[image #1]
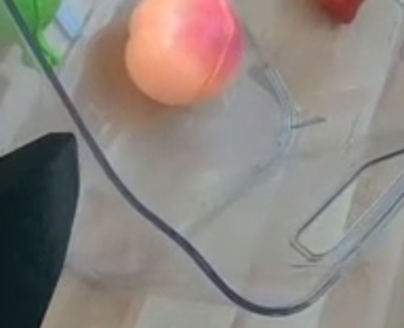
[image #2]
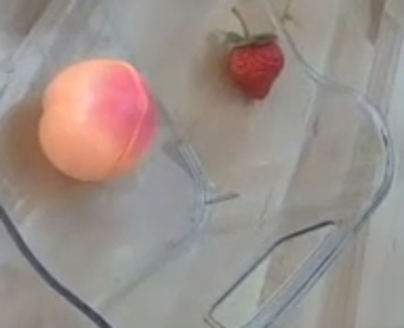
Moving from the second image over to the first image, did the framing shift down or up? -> Down
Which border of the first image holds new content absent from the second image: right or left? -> Left
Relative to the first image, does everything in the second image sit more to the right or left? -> Left
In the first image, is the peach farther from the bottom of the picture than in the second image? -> Yes
